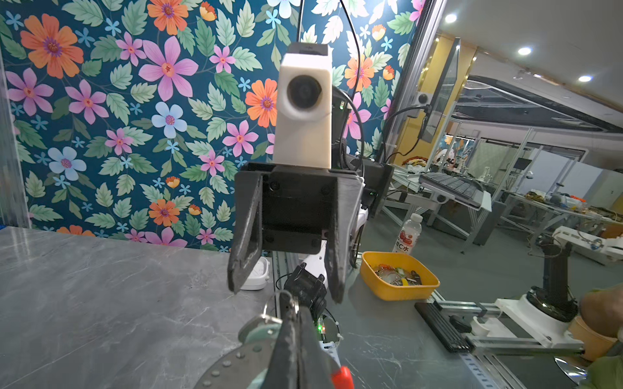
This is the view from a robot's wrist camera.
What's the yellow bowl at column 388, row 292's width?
Around 26cm
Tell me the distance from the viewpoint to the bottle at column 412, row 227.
Around 84cm
